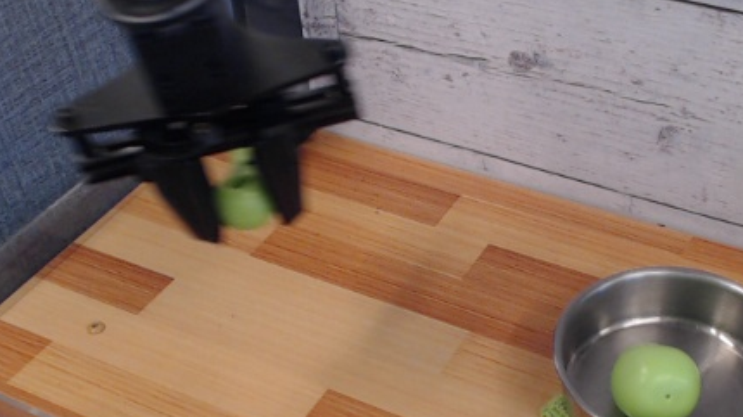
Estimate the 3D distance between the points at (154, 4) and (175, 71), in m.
0.028
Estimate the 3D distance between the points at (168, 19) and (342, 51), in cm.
6.8
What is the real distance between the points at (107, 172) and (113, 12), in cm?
7.4
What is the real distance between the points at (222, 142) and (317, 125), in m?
0.034
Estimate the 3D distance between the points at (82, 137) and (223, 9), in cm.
6.8
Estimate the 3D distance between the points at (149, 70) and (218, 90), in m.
0.023
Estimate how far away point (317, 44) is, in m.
0.364
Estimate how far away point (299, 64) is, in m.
0.359
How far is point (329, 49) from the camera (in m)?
0.362
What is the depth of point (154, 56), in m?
0.331
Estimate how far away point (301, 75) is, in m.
0.356
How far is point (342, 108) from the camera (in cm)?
37.5
